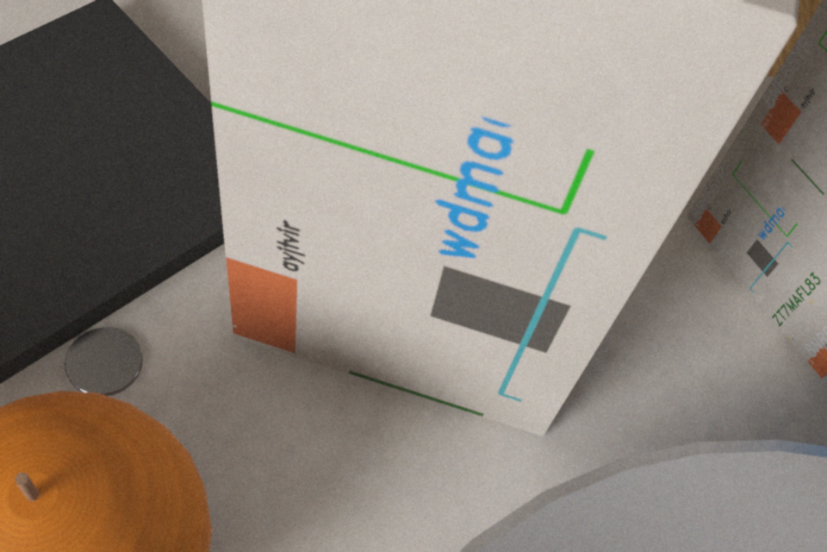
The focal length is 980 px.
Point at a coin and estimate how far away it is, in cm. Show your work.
Position in the image: (103, 361)
Endpoints: (66, 354), (141, 366)
Apparent size = √((141 - 66)² + (366 - 354)²) = 76 px
Physical size ≈ 2.1 cm
Distance from the camera = focal length · physical size / apparent size = 980 · 2.1 / 76 = 27.1 cm
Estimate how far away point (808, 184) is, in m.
0.276
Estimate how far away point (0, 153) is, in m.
0.302
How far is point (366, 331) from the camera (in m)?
0.261
